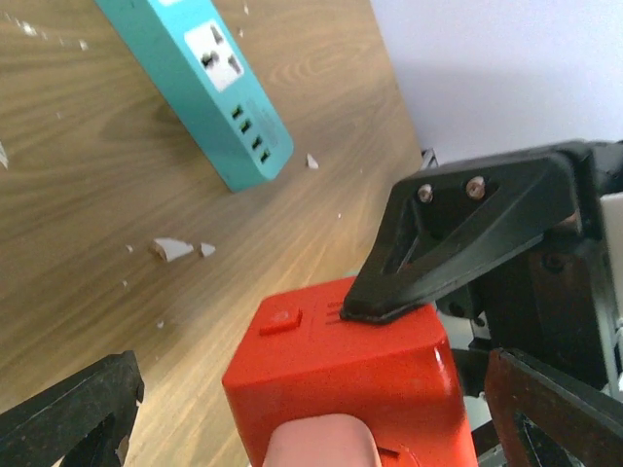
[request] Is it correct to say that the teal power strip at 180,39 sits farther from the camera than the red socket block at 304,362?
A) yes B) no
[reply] A)
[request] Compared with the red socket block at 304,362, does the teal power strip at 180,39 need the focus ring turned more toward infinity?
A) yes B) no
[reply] A)
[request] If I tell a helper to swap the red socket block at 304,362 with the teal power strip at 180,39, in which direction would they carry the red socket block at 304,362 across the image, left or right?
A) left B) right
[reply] A)
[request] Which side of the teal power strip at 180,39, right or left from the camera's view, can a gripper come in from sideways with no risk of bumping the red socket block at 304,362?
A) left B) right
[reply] A)
